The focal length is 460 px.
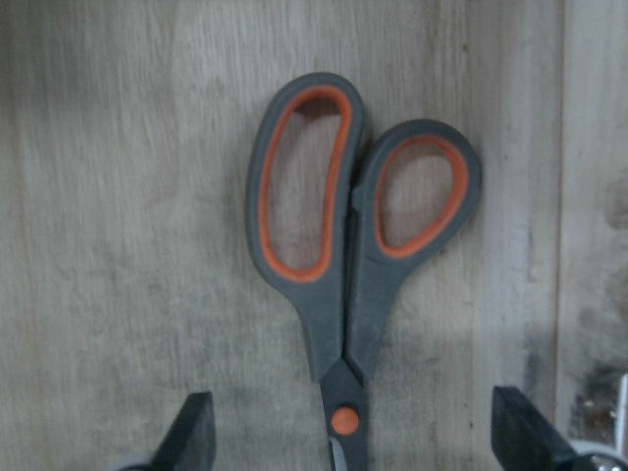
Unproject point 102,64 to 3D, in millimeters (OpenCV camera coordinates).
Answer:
(-69, -56, 148)

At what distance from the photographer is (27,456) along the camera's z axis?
0.538ft

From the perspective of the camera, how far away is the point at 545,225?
0.13 meters

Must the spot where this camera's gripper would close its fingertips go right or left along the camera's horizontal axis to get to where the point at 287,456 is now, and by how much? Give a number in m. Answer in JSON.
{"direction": "left", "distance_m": 0.023}

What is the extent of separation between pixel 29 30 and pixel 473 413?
0.20 metres

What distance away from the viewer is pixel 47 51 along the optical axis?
0.15 meters

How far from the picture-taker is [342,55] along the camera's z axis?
0.15 metres

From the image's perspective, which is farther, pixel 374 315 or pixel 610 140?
pixel 374 315

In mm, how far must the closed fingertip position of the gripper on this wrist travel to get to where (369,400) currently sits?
14

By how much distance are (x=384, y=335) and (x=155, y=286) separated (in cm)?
8.4

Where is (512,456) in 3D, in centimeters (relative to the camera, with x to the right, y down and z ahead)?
(5.7, 6.3, 13.0)

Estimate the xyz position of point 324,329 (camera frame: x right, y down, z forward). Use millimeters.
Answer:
(3, 32, 157)

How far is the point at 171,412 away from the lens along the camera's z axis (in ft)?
0.54

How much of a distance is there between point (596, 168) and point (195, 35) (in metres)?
0.13

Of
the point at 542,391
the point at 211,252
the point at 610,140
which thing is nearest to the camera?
the point at 610,140

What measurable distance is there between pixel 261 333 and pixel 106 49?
0.356 ft

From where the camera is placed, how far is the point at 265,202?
0.15 meters

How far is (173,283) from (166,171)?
3.9 centimetres

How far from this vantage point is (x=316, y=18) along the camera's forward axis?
150mm

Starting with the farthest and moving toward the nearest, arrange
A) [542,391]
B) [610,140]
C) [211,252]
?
[211,252] > [542,391] > [610,140]

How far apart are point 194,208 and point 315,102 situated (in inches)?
2.16

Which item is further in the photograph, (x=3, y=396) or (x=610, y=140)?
(x=3, y=396)

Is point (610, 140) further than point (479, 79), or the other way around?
point (479, 79)

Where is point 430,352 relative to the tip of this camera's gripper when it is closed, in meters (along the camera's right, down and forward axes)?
(0.031, -0.015, 0.010)

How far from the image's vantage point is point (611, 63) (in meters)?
0.11

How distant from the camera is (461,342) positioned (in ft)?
0.56

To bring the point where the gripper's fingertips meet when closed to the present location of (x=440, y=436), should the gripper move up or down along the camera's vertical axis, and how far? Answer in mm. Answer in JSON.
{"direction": "down", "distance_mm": 19}
